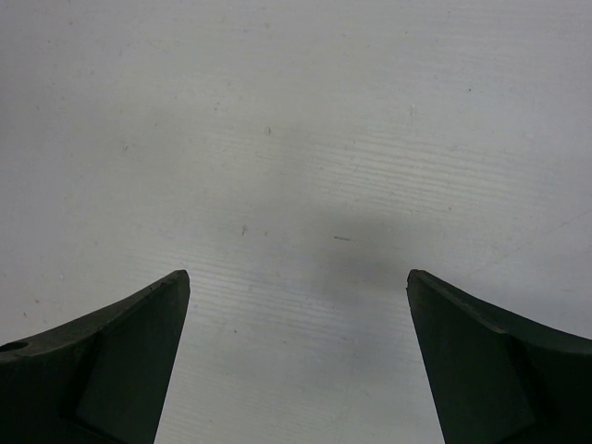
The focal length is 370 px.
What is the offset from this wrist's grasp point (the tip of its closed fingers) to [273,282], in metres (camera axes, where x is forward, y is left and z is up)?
(0.082, 0.018, -0.017)

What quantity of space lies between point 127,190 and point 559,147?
26.5 centimetres

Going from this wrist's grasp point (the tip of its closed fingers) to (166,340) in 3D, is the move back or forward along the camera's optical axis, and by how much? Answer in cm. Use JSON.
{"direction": "back", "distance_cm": 2.6}

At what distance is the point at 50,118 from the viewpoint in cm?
25.3

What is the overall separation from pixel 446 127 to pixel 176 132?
168 millimetres

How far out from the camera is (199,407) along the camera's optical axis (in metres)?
0.244

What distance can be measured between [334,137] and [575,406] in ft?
0.596

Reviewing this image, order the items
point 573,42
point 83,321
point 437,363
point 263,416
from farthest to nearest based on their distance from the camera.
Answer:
point 263,416
point 573,42
point 437,363
point 83,321

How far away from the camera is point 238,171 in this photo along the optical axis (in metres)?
0.231

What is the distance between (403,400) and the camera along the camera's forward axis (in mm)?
220

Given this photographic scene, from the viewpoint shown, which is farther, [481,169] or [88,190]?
[88,190]

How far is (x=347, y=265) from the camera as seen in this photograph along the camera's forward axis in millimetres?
222

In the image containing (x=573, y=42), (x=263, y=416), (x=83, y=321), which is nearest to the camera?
(x=83, y=321)

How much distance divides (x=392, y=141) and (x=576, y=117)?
98 mm

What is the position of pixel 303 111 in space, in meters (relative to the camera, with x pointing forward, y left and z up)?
(0.222, 0.000, 0.071)

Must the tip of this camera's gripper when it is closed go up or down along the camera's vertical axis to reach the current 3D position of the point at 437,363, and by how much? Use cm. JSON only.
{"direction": "down", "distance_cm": 2.7}

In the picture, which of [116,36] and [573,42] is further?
[116,36]

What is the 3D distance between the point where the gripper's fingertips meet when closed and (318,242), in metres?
0.076

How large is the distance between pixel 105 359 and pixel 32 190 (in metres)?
0.234

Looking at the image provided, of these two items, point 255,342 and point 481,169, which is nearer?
point 481,169

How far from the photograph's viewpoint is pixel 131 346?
99mm

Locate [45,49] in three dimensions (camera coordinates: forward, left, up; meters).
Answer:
(0.250, 0.179, 0.124)

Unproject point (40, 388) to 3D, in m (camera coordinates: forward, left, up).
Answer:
(0.064, 0.047, -0.029)

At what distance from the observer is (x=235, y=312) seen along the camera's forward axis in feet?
0.776

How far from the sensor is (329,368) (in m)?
0.227

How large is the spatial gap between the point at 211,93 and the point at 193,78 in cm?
1.6

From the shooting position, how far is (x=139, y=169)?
243 mm
